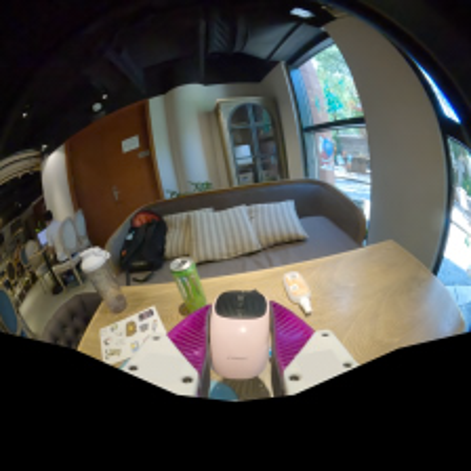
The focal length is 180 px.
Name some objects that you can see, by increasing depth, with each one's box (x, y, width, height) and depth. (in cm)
sticker sheet: [99, 307, 67, 57]; 36.2 cm
green beverage can: [170, 257, 36, 56]; 38.6 cm
clear plastic cup: [80, 246, 46, 67]; 39.4 cm
white plastic bottle: [284, 271, 27, 44]; 45.0 cm
striped pillow: [189, 206, 72, 57]; 119.6 cm
striped pillow: [248, 200, 59, 48]; 119.7 cm
gray sofa: [105, 179, 261, 105]; 120.1 cm
black backpack: [120, 210, 46, 74]; 126.4 cm
striped pillow: [164, 208, 48, 51]; 129.0 cm
glass door cabinet: [217, 99, 71, 86]; 222.3 cm
white chair: [74, 210, 16, 40]; 231.8 cm
brown wooden door: [65, 103, 97, 143]; 254.7 cm

